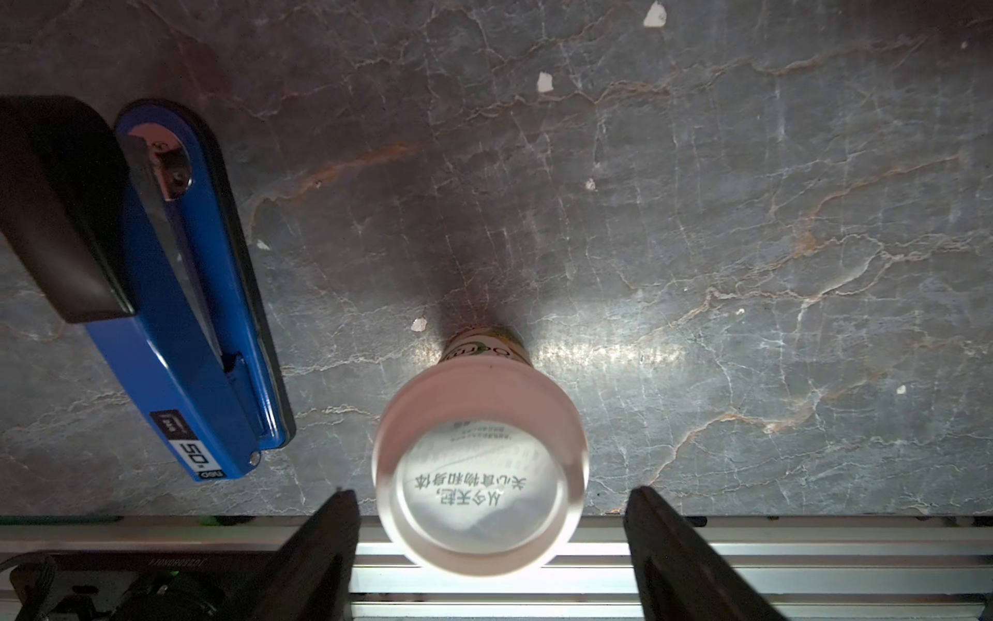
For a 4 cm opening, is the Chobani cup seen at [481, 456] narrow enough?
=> no
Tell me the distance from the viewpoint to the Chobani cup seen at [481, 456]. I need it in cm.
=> 10.2 cm
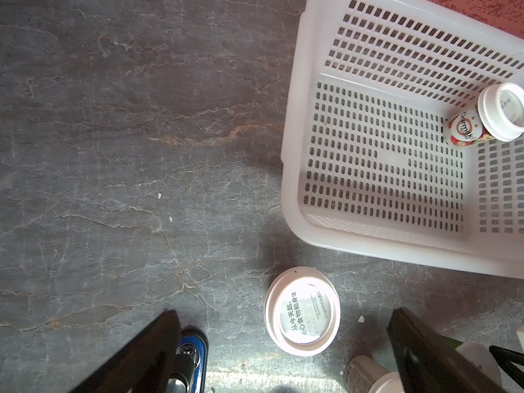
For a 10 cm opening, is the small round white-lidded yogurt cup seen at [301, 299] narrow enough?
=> yes
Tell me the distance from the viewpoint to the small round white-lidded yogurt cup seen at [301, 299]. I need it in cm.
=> 21.1 cm
